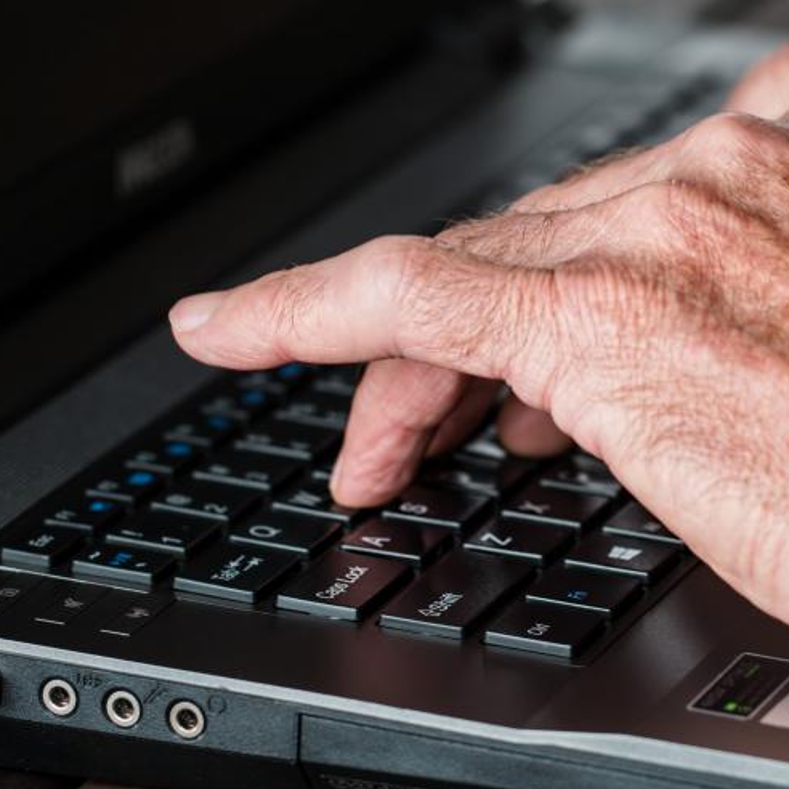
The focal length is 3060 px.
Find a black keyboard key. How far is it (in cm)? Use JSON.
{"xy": [456, 595], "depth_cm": 51.7}
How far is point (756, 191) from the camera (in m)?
0.541
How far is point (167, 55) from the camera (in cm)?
68.7
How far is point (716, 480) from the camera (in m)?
0.502
